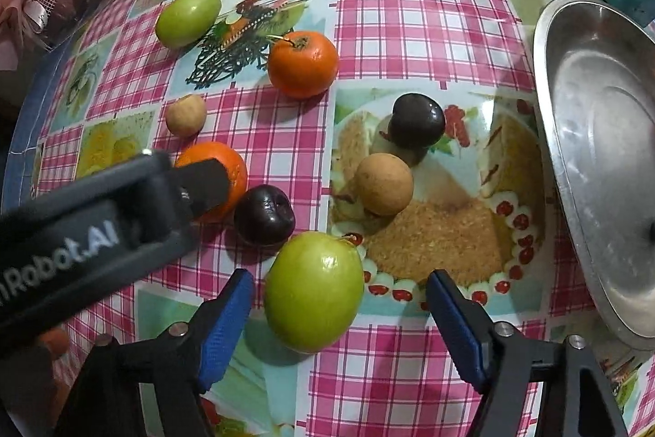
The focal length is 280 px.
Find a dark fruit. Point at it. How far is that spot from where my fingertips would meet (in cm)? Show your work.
Where the fingertips would meet: pixel (340, 277), depth: about 12.9 cm
Dark fruit: pixel (264, 220), depth: about 11.7 cm
Ahead = object depth - fingertip depth = 11.7 - 12.9 = -1.2 cm
Right of the fingertips: about -3.3 cm
Down from the fingertips: about -2.8 cm
Distance = sqrt(ahead^2 + right^2 + down^2) = sqrt((-1.2)^2 + (-3.3)^2 + (-2.8)^2) = 4.5 cm
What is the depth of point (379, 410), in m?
0.110
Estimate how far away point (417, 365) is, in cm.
11.4
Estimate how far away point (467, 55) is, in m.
0.135
